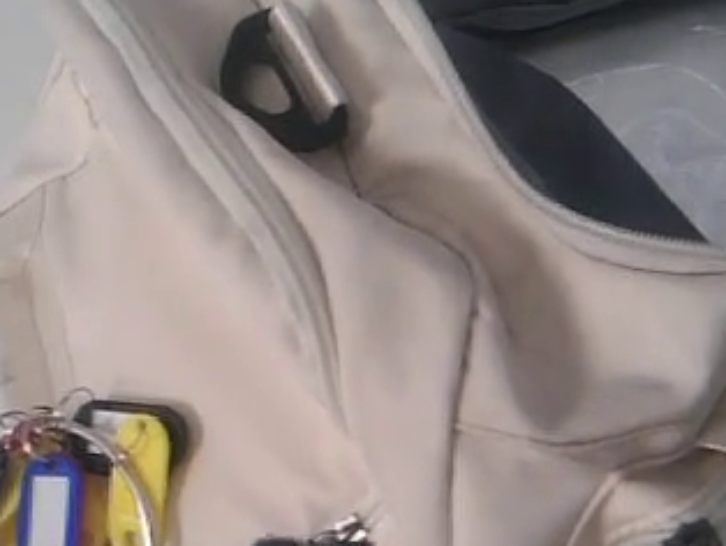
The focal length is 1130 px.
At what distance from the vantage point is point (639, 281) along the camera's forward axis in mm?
274

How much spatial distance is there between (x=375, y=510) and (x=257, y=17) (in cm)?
14.9

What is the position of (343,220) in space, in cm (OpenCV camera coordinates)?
(-0.5, -1.3, 29.2)

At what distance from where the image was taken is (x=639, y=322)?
27.5 cm

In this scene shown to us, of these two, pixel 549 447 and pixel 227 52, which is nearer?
pixel 549 447

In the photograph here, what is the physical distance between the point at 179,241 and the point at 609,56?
22.4 centimetres

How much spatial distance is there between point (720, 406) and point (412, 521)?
84mm

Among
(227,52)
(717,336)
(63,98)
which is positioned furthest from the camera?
(63,98)

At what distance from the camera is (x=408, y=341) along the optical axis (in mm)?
276

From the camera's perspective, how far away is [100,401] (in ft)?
1.30

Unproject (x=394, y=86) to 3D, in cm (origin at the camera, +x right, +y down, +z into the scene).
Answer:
(0.9, -5.2, 32.0)

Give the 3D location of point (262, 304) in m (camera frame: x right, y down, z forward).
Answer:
(-0.026, 0.008, 0.297)

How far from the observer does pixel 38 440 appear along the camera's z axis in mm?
395

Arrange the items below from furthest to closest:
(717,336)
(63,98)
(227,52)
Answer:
1. (63,98)
2. (227,52)
3. (717,336)

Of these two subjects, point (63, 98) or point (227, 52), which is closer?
point (227, 52)

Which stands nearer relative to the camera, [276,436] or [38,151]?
[276,436]

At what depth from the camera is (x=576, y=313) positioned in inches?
10.91

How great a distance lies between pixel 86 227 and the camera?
0.45m

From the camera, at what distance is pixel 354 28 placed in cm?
32.7

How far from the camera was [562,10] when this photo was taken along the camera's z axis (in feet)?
1.50

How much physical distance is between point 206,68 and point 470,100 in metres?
0.08

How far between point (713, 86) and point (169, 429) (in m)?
0.25
